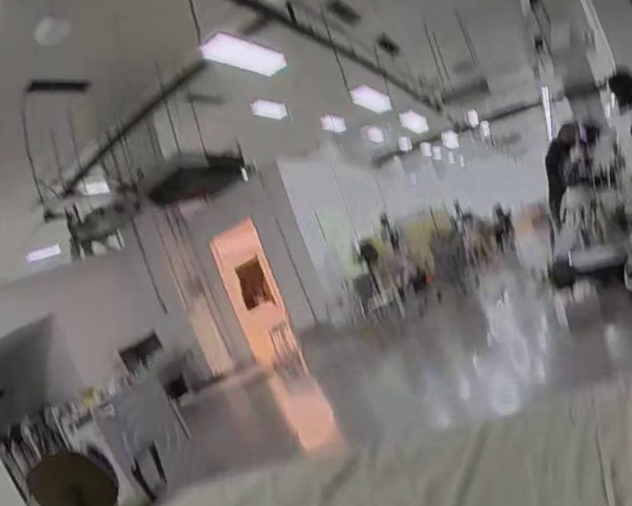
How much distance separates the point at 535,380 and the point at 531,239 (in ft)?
16.13

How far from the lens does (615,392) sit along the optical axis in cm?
78.8

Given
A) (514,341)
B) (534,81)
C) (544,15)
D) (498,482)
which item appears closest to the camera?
(498,482)

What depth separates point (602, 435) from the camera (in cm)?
65.5

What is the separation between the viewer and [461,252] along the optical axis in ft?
21.30

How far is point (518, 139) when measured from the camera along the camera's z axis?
23.787ft

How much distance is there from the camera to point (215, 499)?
4.033 ft

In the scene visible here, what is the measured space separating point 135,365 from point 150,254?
199.2 centimetres

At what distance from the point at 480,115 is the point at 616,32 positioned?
306.1cm

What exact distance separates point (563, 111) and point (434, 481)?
7.58 meters

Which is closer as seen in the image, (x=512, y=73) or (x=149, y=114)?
(x=149, y=114)

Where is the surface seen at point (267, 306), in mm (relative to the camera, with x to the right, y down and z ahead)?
(-844, 880, 8132)

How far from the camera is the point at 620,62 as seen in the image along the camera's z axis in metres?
4.72

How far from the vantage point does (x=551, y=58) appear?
6.78 meters

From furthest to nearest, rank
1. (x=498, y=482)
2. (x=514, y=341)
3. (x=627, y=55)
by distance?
(x=627, y=55), (x=514, y=341), (x=498, y=482)

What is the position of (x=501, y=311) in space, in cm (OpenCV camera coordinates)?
(180.6, 54.2, 423.5)

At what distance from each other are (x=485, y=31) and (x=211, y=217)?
5.75 m

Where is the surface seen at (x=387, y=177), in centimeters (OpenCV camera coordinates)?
(115.7, -130.7, 793.8)

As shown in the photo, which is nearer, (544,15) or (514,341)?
(514,341)

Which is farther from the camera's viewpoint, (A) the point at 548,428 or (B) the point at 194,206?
(B) the point at 194,206

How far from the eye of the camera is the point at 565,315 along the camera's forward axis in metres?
2.97

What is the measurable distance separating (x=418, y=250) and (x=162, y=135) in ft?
16.48

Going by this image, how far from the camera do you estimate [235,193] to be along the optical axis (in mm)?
8360
